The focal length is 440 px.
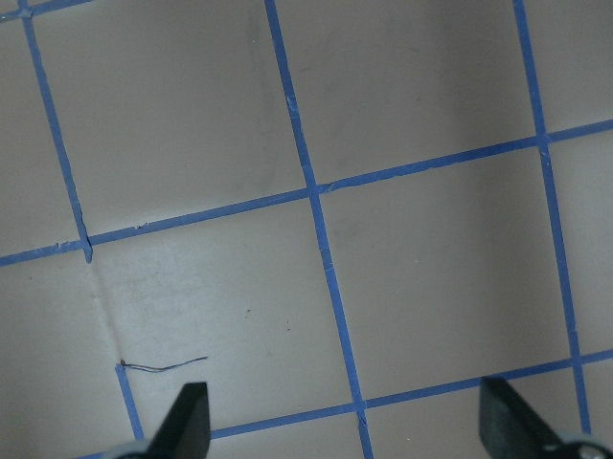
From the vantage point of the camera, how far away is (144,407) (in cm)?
49.0

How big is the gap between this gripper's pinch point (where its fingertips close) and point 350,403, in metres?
0.354

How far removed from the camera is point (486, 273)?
0.467 m

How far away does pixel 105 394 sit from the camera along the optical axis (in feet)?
1.604

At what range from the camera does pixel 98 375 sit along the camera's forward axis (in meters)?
0.487

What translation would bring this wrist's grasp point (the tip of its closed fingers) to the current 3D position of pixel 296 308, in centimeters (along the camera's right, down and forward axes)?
(-2.8, 2.8, 31.5)

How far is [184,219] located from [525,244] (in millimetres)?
358

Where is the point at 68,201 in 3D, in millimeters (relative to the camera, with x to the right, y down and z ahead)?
(-256, -27, 465)

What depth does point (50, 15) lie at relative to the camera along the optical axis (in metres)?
0.443

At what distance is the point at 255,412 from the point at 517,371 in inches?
11.40

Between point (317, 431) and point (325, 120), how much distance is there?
33.8cm

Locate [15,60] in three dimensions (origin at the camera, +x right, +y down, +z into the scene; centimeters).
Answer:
(-30.3, -17.0, 44.9)

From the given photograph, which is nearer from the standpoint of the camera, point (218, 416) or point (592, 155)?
point (592, 155)

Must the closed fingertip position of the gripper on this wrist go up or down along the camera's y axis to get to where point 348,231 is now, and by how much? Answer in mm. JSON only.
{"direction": "up", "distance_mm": 54}

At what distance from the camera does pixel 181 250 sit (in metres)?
0.469

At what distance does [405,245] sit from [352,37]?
21.7 cm

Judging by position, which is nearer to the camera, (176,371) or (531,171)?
(531,171)

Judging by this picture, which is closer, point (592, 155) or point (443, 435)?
point (592, 155)

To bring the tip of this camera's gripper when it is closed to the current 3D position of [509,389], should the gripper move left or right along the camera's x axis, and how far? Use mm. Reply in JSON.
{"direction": "right", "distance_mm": 49}

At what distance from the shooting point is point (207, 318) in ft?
1.566

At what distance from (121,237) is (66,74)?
175 mm

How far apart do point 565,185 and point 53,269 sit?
1.790 ft

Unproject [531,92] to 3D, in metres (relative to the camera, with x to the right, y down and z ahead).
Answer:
(0.220, -0.135, 0.445)

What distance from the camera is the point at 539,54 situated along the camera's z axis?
44.0 centimetres

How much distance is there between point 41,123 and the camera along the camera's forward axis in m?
0.456
